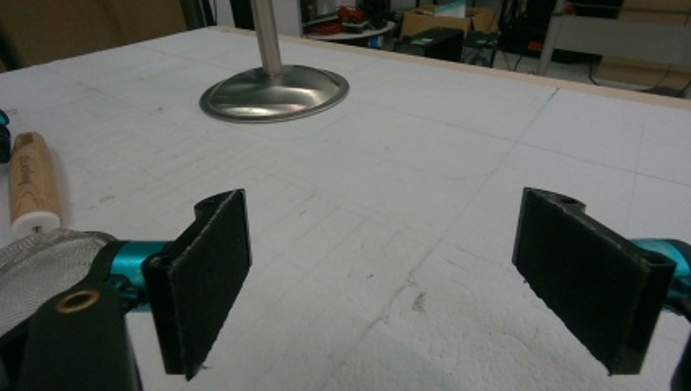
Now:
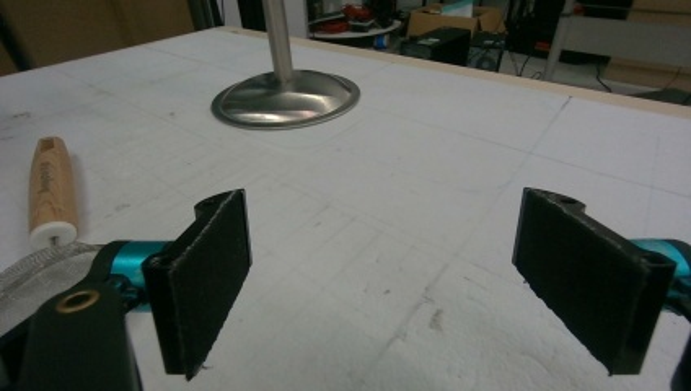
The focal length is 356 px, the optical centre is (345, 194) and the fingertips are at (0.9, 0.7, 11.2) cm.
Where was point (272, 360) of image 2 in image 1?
[253, 344]
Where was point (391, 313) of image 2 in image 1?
[375, 297]
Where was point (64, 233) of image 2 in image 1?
[47, 222]
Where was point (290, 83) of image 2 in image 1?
[279, 78]
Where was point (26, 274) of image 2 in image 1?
[11, 262]
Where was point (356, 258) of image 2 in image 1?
[340, 244]
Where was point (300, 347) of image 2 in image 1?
[282, 331]
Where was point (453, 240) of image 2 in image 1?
[438, 225]
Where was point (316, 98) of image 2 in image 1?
[305, 92]
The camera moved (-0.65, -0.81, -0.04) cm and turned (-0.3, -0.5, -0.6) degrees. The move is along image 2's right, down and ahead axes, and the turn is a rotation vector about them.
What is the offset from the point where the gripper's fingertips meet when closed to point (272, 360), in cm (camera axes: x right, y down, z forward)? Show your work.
Match in image 1: (253, 344)
Lens distortion: small
Corrected for the turn = (253, 344) rotated by (0.3, 0.5, 0.6) degrees = (255, 341)
Shift in y = 341 − 360 = -19 px
Pixels from centre = 341 − 194 = 147 px
Depth = (focal length × move down − pixels from centre × move ahead) ÷ shift = (356 × (-0.81) − 147 × (-0.04)) ÷ (-19) = (-288.36 − (-5.88)) ÷ (-19) = -282.48 ÷ (-19) = 14.9 cm
Right of the camera = (x − centre x) × depth ÷ focal length = (272 − 345) × 14.9 ÷ 356 = -3.1 cm
Down from the camera = (y − centre y) × depth ÷ focal length = (360 − 194) × 14.9 ÷ 356 = 6.9 cm
From the fingertips = (right, down, depth) − fingertips = (-3.1, 6.9, 14.9) − (0.9, 0.7, 11.2) = (-4.0, 6.2, 3.7) cm
Would the fingertips close on that exact spot? no
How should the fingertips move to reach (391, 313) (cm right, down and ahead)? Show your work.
Match in image 1: (375, 297)
Lens distortion: small
Corrected for the turn = (375, 297) rotated by (0.3, 0.5, 0.6) degrees = (377, 295)
Shift in y = 295 − 313 = -18 px
Pixels from centre = 295 − 194 = 101 px
Depth = (focal length × move down − pixels from centre × move ahead) ÷ shift = (356 × (-0.81) − 101 × (-0.04)) ÷ (-18) = (-288.36 − (-4.04)) ÷ (-18) = -284.32 ÷ (-18) = 15.8 cm
Right of the camera = (x − centre x) × depth ÷ focal length = (391 − 345) × 15.8 ÷ 356 = 2.0 cm
Down from the camera = (y − centre y) × depth ÷ focal length = (313 − 194) × 15.8 ÷ 356 = 5.3 cm
From the fingertips = (right, down, depth) − fingertips = (2.0, 5.3, 15.8) − (0.9, 0.7, 11.2) = (1.1, 4.6, 4.6) cm
Would the fingertips close on that exact spot? no
